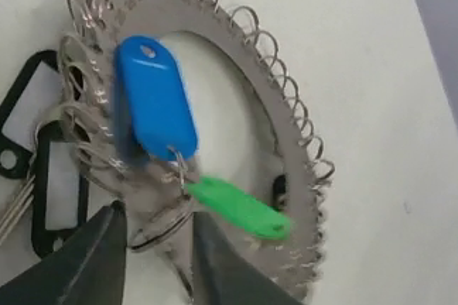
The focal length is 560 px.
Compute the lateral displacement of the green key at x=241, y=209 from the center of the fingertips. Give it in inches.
1 right
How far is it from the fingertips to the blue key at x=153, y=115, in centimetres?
5
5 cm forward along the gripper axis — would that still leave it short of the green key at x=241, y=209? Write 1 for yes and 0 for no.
0
